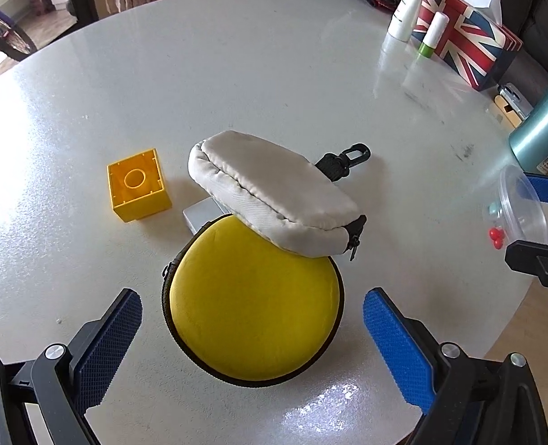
I need the actual distance from the spot at pixel x=138, y=195 to the spot at pixel x=211, y=85, not the on-screen one. In inches, please. Round it. Answer in JSON.
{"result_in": 5}
between the spot at pixel x=211, y=85 and the spot at pixel x=245, y=374 which is further from camera
Answer in JSON.
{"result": "spot at pixel x=211, y=85"}
From where this photo was taken, how far away is the spot at pixel x=138, y=195, in inches? Round it. Answer in JSON.
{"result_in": 6}
